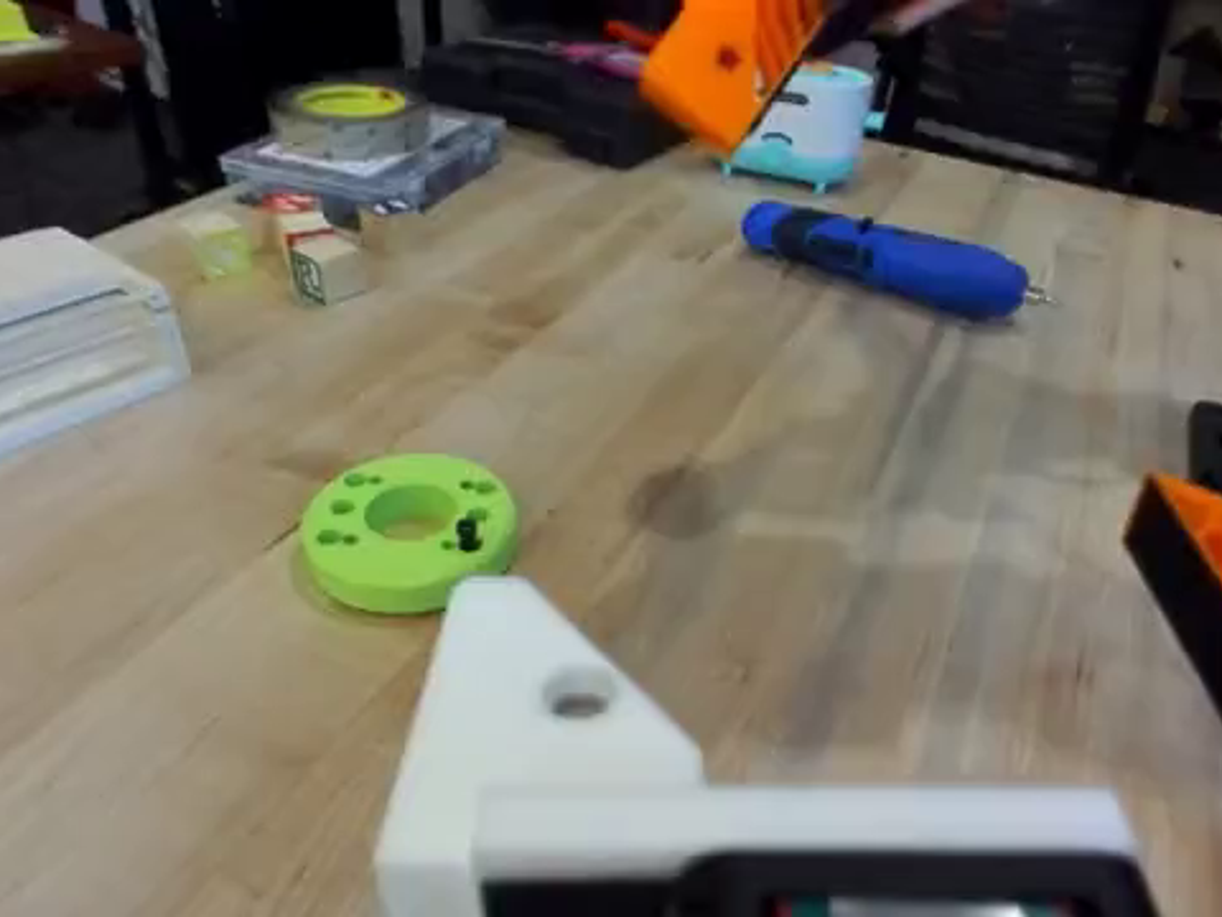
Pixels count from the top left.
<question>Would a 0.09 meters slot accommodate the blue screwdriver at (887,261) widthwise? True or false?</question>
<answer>true</answer>
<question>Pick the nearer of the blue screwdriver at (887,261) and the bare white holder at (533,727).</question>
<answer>the bare white holder</answer>
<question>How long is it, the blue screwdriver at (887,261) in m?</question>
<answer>0.206 meters</answer>
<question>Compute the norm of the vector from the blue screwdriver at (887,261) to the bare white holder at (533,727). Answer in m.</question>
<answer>0.558 meters</answer>
